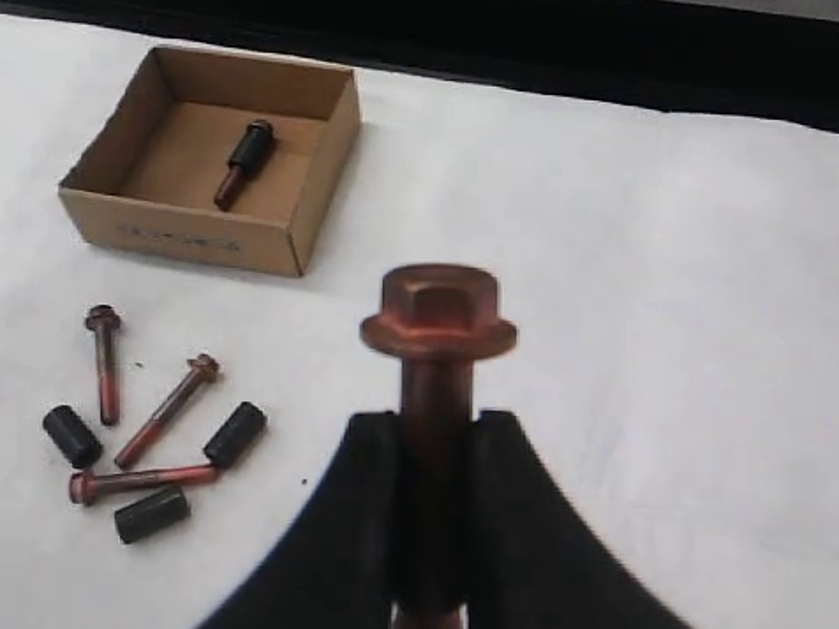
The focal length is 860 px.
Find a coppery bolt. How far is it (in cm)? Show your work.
Pixel: (101, 321)
Edges: (103, 305), (103, 423)
Apparent size = 423 - 305 = 118 px
Actual size ~ 7.1 cm
Distance = focal length * actual size / apparent size = 860 * 7.1 / 118 = 51.7 cm
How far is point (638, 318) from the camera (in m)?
0.514
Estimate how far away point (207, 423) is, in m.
0.480
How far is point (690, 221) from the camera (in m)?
0.557
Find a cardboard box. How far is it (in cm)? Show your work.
Pixel: (141, 185)
Edges: (96, 137), (338, 175)
Apparent size = sqrt((338 - 96)**2 + (175 - 137)**2) = 245 px
Actual size ~ 15.9 cm
Distance = focal length * actual size / apparent size = 860 * 15.9 / 245 = 55.8 cm
